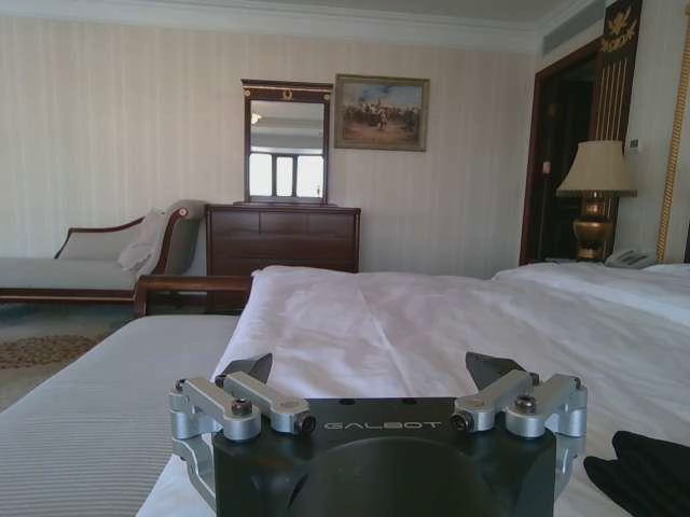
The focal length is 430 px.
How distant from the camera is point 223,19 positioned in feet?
11.101

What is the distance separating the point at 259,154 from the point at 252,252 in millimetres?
893

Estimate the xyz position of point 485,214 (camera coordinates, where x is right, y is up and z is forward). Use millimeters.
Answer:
(1246, 448, 3833)

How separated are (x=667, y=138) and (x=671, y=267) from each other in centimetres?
93.1

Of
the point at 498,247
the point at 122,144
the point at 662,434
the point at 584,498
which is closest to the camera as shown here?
the point at 584,498

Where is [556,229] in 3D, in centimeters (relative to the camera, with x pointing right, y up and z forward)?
(183.8, 30.4, 372.3)

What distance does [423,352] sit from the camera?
0.786 meters

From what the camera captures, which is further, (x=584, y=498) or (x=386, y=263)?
(x=386, y=263)

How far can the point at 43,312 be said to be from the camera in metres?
3.151

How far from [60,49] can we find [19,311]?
205.1cm

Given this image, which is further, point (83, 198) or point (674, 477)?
point (83, 198)

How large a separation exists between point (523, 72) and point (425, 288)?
3.146 metres

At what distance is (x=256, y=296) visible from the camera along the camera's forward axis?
52.21 inches

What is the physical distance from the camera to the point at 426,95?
142.94 inches

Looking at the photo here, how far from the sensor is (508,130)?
3.751 meters

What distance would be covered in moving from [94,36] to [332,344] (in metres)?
3.702

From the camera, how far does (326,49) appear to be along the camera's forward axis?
3500 millimetres

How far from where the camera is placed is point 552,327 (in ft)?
3.217

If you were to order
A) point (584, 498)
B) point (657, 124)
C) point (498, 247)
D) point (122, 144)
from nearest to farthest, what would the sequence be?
point (584, 498)
point (657, 124)
point (122, 144)
point (498, 247)

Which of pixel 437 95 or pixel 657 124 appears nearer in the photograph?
pixel 657 124

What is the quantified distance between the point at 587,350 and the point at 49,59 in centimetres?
411.6

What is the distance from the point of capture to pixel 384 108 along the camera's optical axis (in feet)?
11.829

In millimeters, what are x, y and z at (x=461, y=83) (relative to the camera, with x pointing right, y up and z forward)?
(987, 1564, 3654)
